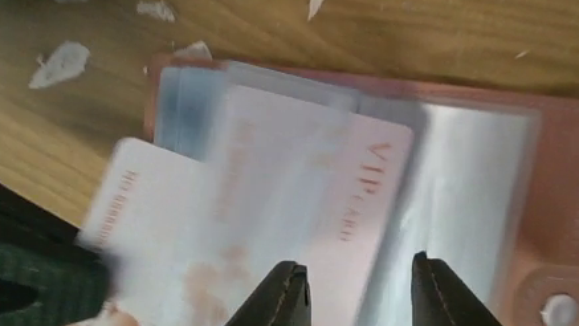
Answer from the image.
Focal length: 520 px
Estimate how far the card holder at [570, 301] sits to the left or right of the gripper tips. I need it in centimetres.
right: 5.2
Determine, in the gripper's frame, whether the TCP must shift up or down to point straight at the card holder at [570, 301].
down
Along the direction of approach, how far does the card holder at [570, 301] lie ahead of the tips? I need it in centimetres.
2.2
